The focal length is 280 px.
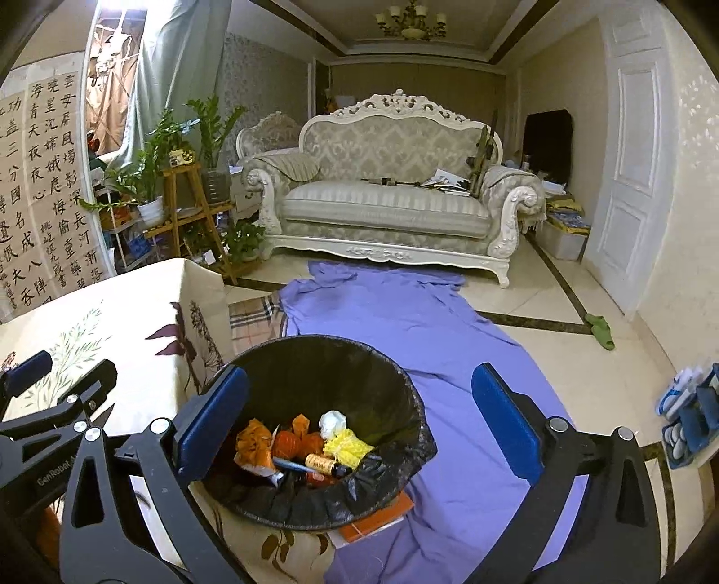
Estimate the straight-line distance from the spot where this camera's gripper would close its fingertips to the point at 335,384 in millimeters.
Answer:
285

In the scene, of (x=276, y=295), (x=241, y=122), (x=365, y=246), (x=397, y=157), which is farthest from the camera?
(x=241, y=122)

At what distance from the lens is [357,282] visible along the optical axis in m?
1.582

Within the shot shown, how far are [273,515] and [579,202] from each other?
3.106 meters

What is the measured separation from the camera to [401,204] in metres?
1.483

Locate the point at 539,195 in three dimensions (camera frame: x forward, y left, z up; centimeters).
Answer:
(128.0, -102.6, 54.2)

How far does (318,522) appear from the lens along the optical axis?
0.588ft

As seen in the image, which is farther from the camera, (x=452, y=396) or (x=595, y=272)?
(x=595, y=272)

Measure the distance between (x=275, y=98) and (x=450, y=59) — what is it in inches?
129.24

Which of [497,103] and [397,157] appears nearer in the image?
[397,157]

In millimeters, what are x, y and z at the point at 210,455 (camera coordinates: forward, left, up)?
(72, 51, -56)

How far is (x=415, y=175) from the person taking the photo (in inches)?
75.56

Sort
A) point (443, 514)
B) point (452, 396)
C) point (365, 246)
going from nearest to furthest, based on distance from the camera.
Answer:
point (443, 514) < point (452, 396) < point (365, 246)

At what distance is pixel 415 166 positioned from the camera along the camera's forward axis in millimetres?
1904

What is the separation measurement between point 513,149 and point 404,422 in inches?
192.40

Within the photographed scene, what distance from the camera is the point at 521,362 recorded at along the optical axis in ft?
3.356

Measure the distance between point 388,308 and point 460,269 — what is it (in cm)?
63.9

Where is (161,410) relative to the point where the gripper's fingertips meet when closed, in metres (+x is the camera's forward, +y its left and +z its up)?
(0.062, 0.187, -0.077)

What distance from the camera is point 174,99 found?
108.0cm

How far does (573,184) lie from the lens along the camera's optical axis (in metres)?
2.120

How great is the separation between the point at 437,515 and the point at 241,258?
5.344 ft

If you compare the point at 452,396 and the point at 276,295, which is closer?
the point at 452,396

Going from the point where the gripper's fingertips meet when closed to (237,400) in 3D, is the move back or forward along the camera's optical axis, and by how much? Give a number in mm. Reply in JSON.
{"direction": "back", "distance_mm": 32}

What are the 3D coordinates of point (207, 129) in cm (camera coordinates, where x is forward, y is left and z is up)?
(112.8, 81.6, 85.6)

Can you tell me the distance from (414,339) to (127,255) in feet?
5.464

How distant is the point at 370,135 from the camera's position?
190.5 centimetres

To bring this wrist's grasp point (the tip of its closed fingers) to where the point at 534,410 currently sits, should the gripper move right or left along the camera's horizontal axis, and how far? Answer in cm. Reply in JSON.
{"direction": "right", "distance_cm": 5.7}
